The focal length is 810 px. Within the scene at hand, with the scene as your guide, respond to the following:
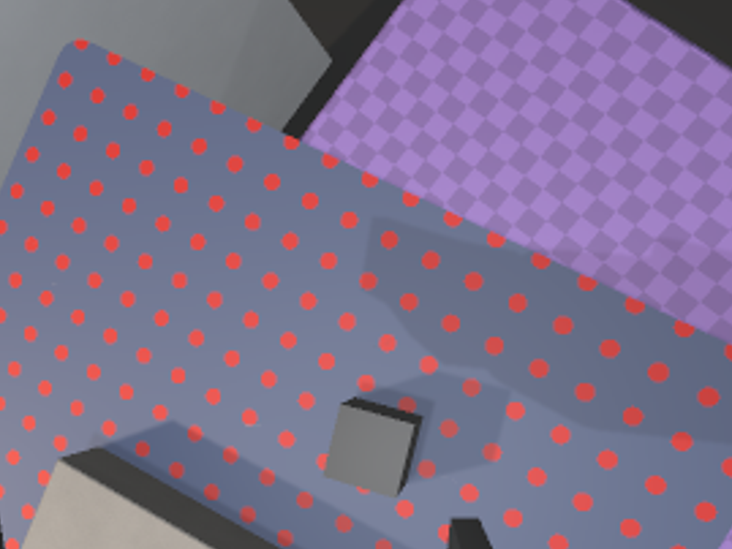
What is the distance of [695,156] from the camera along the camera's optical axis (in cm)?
35.8

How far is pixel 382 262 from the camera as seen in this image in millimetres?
379

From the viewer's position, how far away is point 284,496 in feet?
1.248

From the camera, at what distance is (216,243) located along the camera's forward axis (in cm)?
39.4

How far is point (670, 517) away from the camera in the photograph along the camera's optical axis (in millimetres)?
350

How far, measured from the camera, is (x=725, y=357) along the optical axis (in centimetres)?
35.1

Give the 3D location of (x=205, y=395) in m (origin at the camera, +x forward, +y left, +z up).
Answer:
(0.390, 0.080, -0.060)

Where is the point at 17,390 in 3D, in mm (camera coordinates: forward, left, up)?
(410, 186, -62)

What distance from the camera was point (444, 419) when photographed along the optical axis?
369 millimetres

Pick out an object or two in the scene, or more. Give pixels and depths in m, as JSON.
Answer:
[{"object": "cube", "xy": [374, 447], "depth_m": 0.341}]

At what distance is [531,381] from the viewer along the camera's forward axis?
36.3 centimetres
